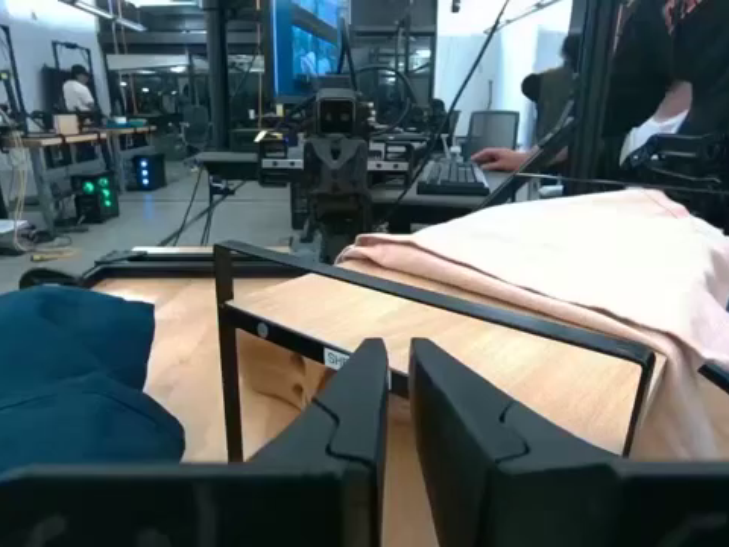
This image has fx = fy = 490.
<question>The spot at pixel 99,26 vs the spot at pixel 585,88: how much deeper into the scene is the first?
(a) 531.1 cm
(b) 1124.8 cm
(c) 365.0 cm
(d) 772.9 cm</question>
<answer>(c)</answer>
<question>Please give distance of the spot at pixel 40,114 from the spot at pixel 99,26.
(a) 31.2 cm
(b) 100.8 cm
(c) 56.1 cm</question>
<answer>(b)</answer>
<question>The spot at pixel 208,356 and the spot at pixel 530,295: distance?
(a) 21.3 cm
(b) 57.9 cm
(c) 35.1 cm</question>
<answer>(c)</answer>
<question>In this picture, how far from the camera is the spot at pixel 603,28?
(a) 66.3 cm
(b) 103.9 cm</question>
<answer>(a)</answer>
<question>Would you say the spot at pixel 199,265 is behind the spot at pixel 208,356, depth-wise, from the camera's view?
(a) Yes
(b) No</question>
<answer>(a)</answer>
